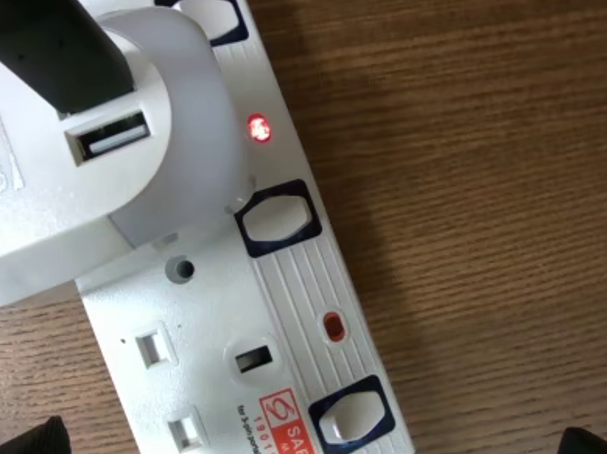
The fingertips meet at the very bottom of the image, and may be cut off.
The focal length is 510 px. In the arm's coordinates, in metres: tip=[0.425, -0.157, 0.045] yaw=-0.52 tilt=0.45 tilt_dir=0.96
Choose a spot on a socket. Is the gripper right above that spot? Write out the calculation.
Socket: pixel (271, 377)
Where the gripper would land: (307, 409)
Gap right in the picture ~ -0.009 m
Gap up in the picture ~ 0.008 m
Picture right, in the arm's axes = (cos(yaw), sin(yaw)) = (cos(-0.52), sin(-0.52)) = (0.868, -0.497)
Picture up, in the arm's axes = (-sin(yaw), cos(yaw)) = (0.497, 0.868)
Move = gap right * picture right + gap up * picture up = -0.009 * (0.868, -0.497) + 0.008 * (0.497, 0.868) = (-0.004, 0.011) m
Target = tip + move = (0.425, -0.157) + (-0.004, 0.011) = (0.421, -0.146) m
Length of the move = sqrt((-0.004)**2 + 0.011**2) = 0.012 m
Lined up (within 0.02 m)? 0.012 < 0.02, so yes
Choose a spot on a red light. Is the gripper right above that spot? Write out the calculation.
Red light: pixel (260, 131)
Where the gripper would land: (307, 409)
Gap right in the picture ~ -0.012 m
Gap up in the picture ~ 0.068 m
Picture right, in the arm's axes = (cos(yaw), sin(yaw)) = (cos(-0.52), sin(-0.52)) = (0.868, -0.497)
Picture up, in the arm's axes = (-sin(yaw), cos(yaw)) = (0.497, 0.868)
Move = gap right * picture right + gap up * picture up = -0.012 * (0.868, -0.497) + 0.068 * (0.497, 0.868) = (0.023, 0.065) m
Target = tip + move = (0.425, -0.157) + (0.023, 0.065) = (0.448, -0.092) m
Length of the move = sqrt(0.023**2 + 0.065**2) = 0.069 m
Lined up (within 0.02 m)? 0.069 >= 0.02, so no
